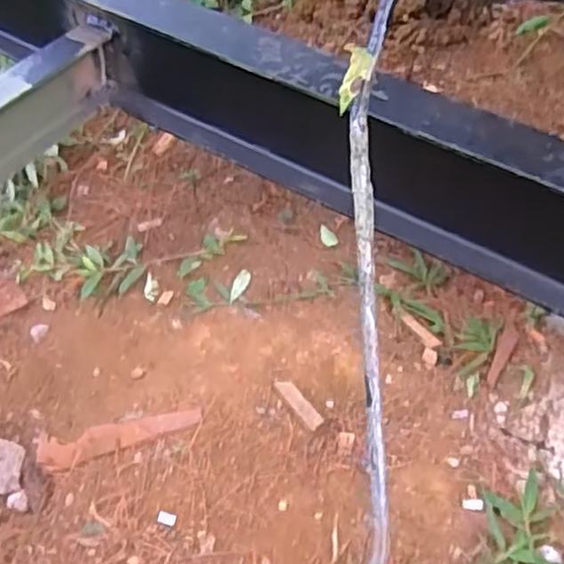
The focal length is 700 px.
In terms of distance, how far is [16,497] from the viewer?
2.651 ft

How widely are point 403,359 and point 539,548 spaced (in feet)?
0.802

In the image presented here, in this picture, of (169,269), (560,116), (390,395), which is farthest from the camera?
(560,116)

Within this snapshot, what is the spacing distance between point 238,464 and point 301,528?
9.8 centimetres

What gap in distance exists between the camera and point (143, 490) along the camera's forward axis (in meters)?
0.795

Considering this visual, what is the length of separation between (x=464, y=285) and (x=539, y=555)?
1.137ft

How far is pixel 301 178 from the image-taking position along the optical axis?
0.862 m

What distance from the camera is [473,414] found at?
33.10 inches

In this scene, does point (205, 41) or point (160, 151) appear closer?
point (205, 41)

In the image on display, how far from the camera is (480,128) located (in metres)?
0.713

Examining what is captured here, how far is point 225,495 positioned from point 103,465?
153 mm

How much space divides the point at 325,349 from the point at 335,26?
27.53 inches

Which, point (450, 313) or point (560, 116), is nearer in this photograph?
point (450, 313)

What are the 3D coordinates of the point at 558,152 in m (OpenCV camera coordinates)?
(0.264, -0.125, 0.694)

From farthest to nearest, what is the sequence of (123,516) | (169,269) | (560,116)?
(560,116), (169,269), (123,516)

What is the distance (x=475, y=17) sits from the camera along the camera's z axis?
1242 millimetres

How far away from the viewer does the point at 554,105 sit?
45.41 inches

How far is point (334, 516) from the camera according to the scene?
29.99 inches

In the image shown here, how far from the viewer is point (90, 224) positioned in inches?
42.52

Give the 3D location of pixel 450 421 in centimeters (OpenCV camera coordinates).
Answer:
(19.1, 15.9, 83.8)

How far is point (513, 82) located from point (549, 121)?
0.317 feet

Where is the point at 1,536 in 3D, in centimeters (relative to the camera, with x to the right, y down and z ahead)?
(-31.1, 28.1, 77.5)

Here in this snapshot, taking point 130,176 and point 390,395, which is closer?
point 390,395
